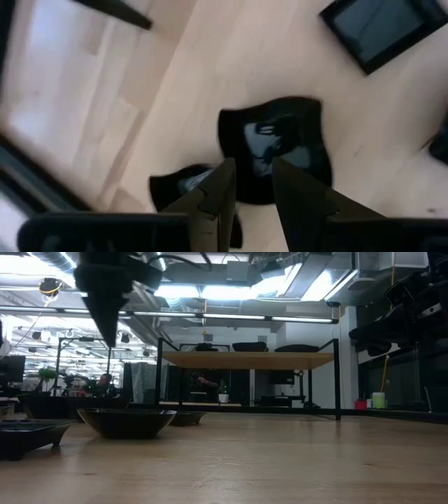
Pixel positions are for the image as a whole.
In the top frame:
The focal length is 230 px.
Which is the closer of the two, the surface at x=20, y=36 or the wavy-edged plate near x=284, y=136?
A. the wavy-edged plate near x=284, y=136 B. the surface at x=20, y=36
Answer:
A.
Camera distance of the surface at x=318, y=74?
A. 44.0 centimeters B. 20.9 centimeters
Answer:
B.
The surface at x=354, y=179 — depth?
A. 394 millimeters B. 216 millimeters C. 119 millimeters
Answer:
B.
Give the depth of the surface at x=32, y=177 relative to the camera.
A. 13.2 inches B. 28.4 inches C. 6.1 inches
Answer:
A.
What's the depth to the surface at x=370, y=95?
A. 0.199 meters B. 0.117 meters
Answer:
A.
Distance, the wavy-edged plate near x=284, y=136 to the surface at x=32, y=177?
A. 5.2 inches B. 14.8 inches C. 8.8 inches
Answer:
B.
